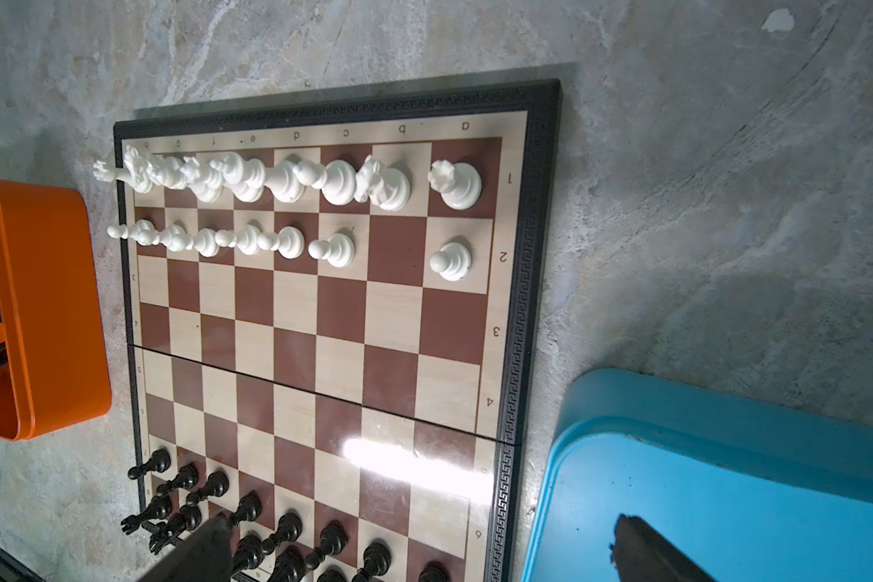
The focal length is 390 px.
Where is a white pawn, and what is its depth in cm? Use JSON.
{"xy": [336, 250], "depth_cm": 19.9}
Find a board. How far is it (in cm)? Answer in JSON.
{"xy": [340, 385], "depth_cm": 21.5}
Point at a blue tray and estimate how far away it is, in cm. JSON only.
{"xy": [811, 508], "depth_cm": 14.7}
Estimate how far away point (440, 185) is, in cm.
15.0
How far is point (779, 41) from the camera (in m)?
0.14
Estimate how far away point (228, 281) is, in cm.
24.0
